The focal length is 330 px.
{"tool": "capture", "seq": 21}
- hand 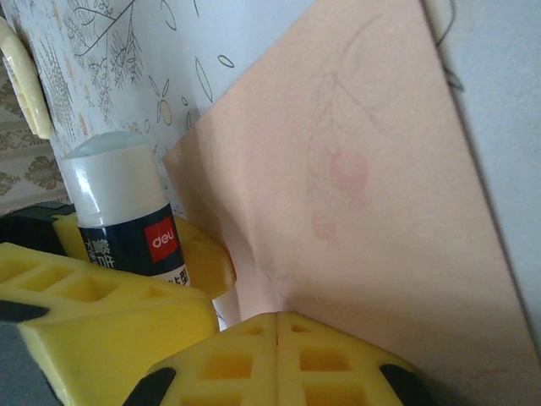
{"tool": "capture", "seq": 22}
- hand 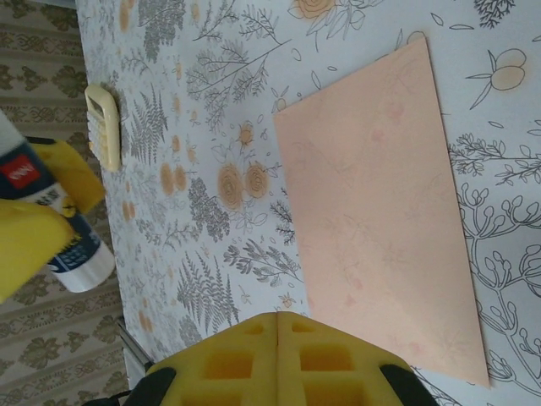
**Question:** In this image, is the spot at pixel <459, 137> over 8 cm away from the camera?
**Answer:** yes

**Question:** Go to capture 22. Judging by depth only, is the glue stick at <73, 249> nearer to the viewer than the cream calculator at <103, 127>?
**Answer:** yes

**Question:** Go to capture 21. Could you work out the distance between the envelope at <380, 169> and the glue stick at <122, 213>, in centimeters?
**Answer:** I'd say 6 cm.

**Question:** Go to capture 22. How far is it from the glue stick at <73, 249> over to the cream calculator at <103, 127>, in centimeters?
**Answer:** 44 cm

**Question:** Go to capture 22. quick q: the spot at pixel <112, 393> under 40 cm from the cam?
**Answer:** no

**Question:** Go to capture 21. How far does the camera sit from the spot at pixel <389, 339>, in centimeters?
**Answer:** The depth is 7 cm.

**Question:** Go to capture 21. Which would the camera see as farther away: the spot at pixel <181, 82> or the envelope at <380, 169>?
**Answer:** The spot at pixel <181, 82> is farther.

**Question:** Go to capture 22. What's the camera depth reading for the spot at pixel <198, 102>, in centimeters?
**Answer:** Around 32 cm.

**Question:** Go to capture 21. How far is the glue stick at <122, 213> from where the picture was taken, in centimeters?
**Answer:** Around 8 cm.

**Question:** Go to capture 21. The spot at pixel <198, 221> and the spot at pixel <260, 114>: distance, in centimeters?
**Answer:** Best guess: 6 cm.

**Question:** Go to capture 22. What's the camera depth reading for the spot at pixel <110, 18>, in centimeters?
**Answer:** It's roughly 49 cm from the lens.

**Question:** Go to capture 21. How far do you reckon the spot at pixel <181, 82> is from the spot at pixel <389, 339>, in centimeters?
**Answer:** Roughly 9 cm in a straight line.

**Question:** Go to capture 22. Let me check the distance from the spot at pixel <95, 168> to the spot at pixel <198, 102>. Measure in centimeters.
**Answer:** That's roughly 54 cm.

